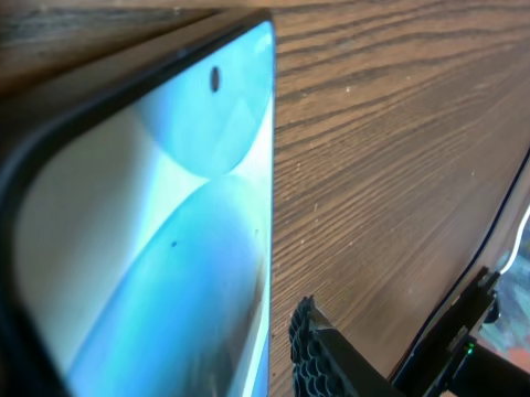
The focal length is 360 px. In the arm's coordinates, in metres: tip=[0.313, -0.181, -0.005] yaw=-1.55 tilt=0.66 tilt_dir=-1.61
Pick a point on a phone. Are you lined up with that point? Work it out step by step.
Phone: pixel (125, 222)
Going straight down, the gripper lands at: (209, 326)
Offset right in the picture ≈ -0.020 m
Offset up in the picture ≈ 0.039 m
Picture right, in the arm's axes = (cos(yaw), sin(yaw)) = (cos(-1.55), sin(-1.55)) = (0.021, -1.000)
Picture up, in the arm's axes = (-sin(yaw), cos(yaw)) = (1.000, 0.021)
Move = offset right · picture right + offset up · picture up = -0.020 · (0.021, -1.000) + 0.039 · (1.000, 0.021) = (0.039, 0.021) m
Goal = tip + move = (0.313, -0.181) + (0.039, 0.021) = (0.352, -0.160) m
Distance to move = √(0.039² + 0.021²) = 0.044 m
Lined up (within 0.02 m)? 0.044 ≥ 0.02, so no
